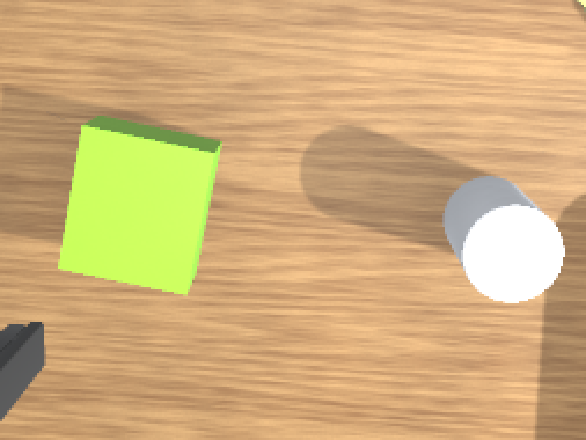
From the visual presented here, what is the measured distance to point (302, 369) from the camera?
1.031ft

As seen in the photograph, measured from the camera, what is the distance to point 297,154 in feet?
0.964

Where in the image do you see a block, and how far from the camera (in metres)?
(140,204), 0.277 metres

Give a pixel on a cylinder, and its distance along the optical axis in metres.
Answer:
(503, 239), 0.258 metres

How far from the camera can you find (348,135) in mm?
292

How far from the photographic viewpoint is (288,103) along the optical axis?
28.9 centimetres

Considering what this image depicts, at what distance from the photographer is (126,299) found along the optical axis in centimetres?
30.9

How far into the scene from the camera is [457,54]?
0.284 m
